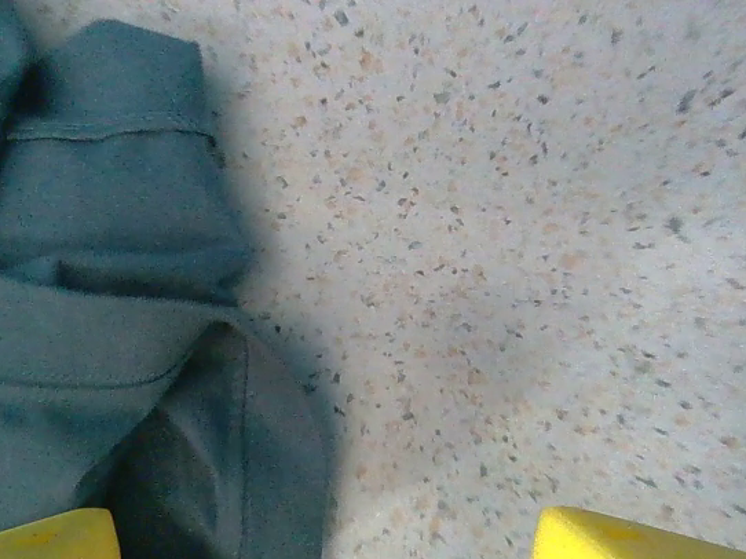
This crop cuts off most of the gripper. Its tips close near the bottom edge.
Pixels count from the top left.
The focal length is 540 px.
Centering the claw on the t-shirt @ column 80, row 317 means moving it 6.1 centimeters left and 1.7 centimeters up.
